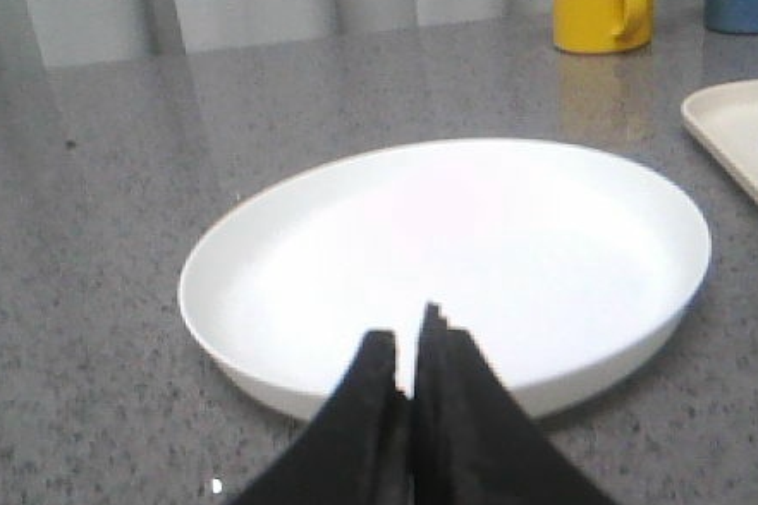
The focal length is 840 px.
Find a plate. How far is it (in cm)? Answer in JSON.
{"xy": [559, 251], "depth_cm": 32.0}
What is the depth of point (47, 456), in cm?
24.9
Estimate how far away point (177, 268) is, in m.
0.35
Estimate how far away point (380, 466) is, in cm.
8.5
